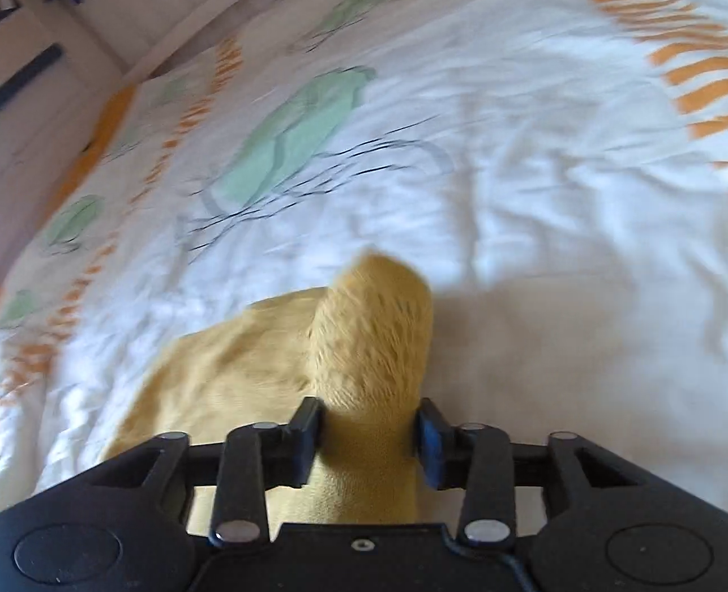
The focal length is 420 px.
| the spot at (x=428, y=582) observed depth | 47 mm |
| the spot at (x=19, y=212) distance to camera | 880 mm |
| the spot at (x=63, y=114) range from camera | 1016 mm |
